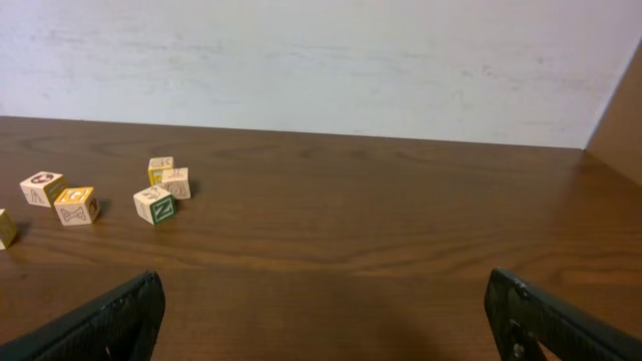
Tell me the sideways distance I'd have to cover to line up with the pale yellow cube located at column 162, row 163. Answer in mm. Positive means right.
Answer: -205
How far should you strafe to line up with the pale wooden cube located at column 43, row 186, in mm? Positive means right.
Answer: -308
how far forward must the claw go to be level with the pale yellow cube located at column 162, row 163
Answer in mm.
Answer: 318
Estimate the camera's range to the pale wooden cube located at column 43, row 186. Answer in mm.
Answer: 360
